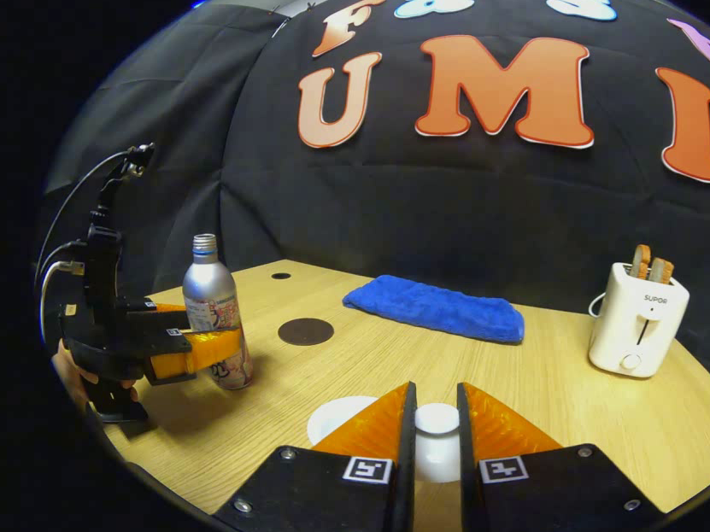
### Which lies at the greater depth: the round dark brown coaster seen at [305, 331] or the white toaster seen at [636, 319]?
The round dark brown coaster, by depth.

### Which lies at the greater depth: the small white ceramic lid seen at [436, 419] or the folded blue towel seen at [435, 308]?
The folded blue towel, by depth.

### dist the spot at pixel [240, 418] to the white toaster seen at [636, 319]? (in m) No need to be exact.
About 0.53 m.

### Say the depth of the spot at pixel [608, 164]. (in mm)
Depth: 313 mm.

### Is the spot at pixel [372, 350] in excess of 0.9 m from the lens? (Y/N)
N

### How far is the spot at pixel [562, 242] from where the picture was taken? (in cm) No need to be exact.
43 cm.

